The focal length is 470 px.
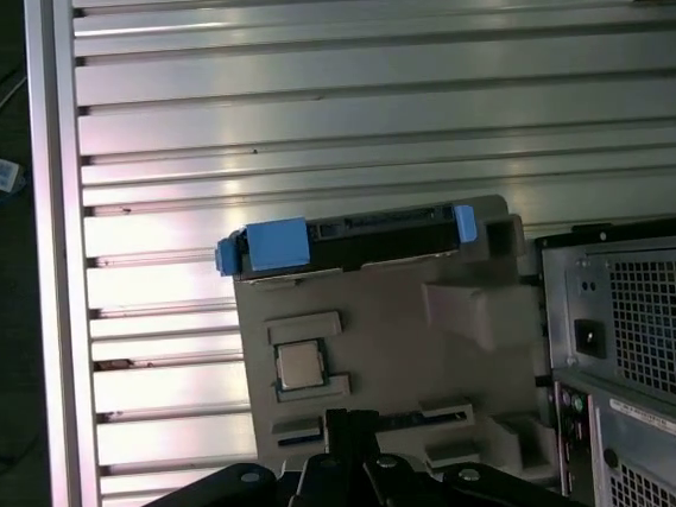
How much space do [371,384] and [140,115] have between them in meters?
0.274

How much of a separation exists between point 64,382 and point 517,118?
0.410 metres

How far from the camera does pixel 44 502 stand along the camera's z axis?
1.143 meters

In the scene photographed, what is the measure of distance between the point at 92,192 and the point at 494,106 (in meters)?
0.325

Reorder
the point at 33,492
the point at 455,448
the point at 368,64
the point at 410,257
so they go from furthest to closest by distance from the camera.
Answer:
1. the point at 33,492
2. the point at 368,64
3. the point at 455,448
4. the point at 410,257

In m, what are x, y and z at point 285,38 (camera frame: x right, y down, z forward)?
(-0.042, -0.171, 0.371)

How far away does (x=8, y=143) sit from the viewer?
114.3 cm

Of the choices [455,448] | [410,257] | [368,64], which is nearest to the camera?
[410,257]

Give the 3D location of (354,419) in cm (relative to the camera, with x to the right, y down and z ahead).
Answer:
(0.5, 5.3, 15.0)

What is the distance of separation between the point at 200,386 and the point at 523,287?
0.817 ft

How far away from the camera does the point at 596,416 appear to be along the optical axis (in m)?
0.311

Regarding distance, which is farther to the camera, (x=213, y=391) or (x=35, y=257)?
(x=35, y=257)

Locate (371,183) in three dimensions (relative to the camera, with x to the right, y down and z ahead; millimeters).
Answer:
(26, -55, 371)

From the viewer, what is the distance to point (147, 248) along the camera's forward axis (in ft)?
1.178

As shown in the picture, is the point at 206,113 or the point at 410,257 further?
the point at 206,113

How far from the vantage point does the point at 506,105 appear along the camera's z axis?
0.380 meters

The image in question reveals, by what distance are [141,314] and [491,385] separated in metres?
0.274

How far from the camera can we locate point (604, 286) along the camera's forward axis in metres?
0.320

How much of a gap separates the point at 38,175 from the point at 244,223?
164 millimetres

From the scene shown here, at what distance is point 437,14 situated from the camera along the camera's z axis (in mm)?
379

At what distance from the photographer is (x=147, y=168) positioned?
0.362m

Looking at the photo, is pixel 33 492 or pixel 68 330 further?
pixel 33 492

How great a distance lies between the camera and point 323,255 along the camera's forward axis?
21.1cm
